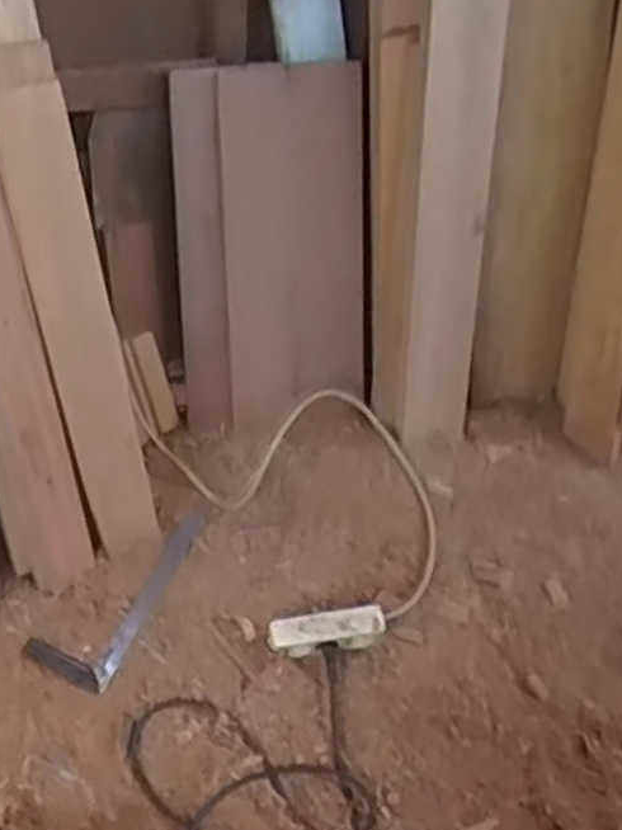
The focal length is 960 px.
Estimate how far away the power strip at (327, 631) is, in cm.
132.1
